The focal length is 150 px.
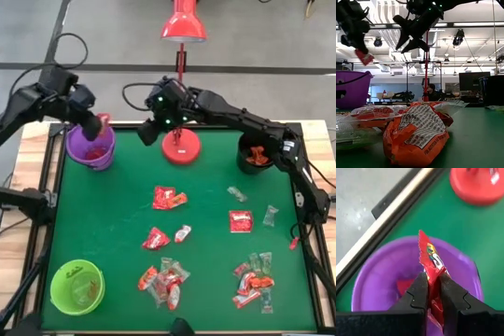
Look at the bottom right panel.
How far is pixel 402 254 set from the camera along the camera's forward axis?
23.5 centimetres

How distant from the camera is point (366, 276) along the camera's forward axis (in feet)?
0.654

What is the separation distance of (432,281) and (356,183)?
143.8 cm

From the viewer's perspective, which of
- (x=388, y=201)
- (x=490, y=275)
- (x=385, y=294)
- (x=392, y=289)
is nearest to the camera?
(x=385, y=294)

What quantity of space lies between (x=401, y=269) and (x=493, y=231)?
23.2cm

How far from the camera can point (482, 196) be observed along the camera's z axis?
1.130 feet

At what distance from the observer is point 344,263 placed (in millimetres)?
320

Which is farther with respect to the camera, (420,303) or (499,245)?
(499,245)

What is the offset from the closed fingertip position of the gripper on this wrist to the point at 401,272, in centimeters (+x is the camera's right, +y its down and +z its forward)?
(-4.5, 1.9, 18.0)

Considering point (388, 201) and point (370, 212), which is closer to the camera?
point (388, 201)

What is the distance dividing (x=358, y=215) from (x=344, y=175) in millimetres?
394

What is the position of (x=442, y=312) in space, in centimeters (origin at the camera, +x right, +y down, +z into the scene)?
(1.2, 3.3, 8.1)

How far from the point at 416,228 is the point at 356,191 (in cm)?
114.7

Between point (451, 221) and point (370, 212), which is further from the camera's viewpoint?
point (370, 212)

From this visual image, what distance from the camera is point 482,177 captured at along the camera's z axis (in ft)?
1.146

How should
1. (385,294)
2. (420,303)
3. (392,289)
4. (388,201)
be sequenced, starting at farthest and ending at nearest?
(388,201)
(392,289)
(385,294)
(420,303)

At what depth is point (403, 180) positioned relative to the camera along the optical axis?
747 millimetres

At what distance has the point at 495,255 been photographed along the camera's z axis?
0.345 m

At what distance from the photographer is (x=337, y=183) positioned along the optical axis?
127.4 cm

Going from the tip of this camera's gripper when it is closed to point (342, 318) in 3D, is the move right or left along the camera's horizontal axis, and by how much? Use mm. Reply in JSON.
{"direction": "left", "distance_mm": 27}

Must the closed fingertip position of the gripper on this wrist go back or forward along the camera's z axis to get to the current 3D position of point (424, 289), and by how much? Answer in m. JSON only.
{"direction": "back", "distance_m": 0.033}

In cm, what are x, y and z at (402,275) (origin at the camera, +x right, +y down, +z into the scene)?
(-3.4, 4.5, 29.6)

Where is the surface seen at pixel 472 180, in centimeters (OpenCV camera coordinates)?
(11.9, -16.5, 34.8)

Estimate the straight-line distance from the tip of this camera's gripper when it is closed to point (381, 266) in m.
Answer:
0.132

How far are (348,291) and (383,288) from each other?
0.108 m

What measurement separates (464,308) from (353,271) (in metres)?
0.305

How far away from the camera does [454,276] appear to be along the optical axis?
240mm
